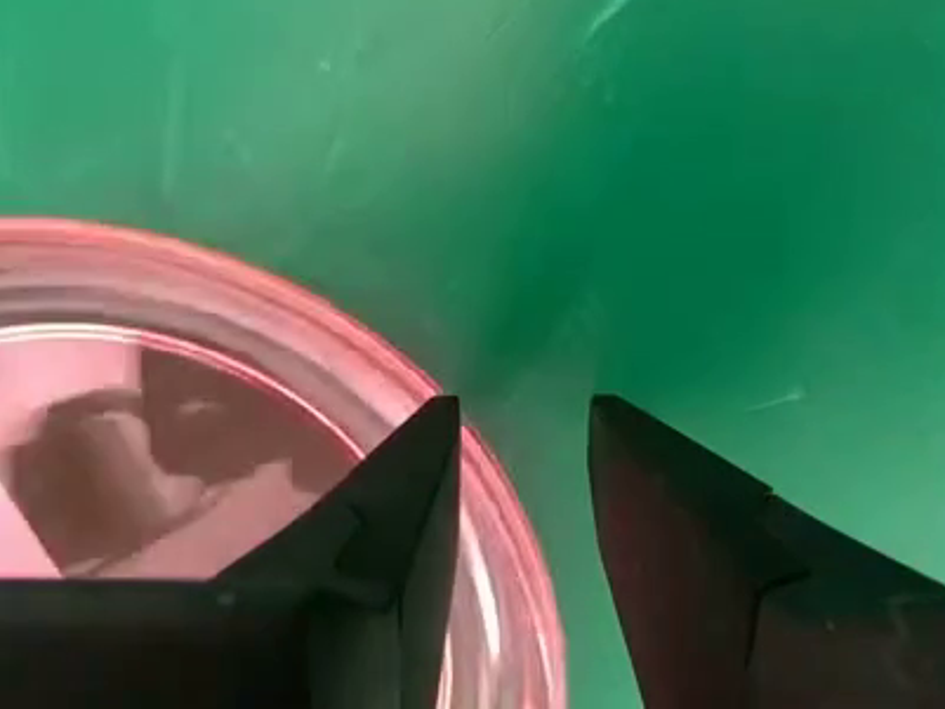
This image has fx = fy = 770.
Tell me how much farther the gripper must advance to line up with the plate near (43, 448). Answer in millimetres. about 20 mm
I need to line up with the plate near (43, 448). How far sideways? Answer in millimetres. 82 mm left
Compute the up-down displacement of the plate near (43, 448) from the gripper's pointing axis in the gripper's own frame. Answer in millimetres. 16 mm down
